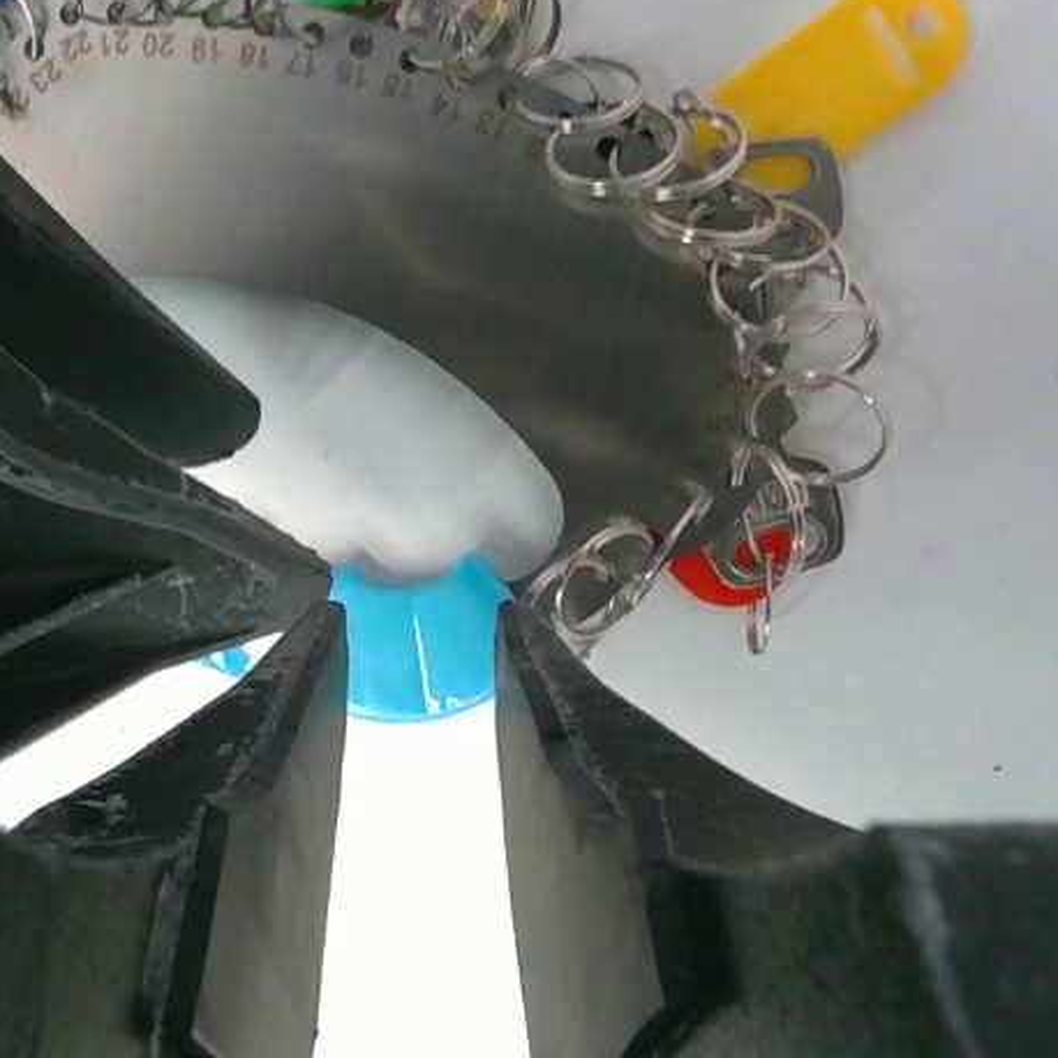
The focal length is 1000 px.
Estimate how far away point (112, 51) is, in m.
0.19
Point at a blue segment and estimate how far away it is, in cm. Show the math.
Location: (416, 629)
Edges: (419, 584), (429, 720)
Size in the image = sqrt((429 - 419)^2 + (720 - 584)^2) = 136 px
Real size: about 2.5 cm
Distance from the camera = focal length * real size / size in the image = 1000 * 2.5 / 136 = 18.4 cm
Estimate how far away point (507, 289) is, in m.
0.18
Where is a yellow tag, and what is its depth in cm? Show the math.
Location: (872, 58)
Edges: (816, 21), (890, 124)
Size in the image = sqrt((890 - 816)^2 + (124 - 21)^2) = 127 px
Real size: about 2.2 cm
Distance from the camera = focal length * real size / size in the image = 1000 * 2.2 / 127 = 17.3 cm
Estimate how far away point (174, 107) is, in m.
0.19
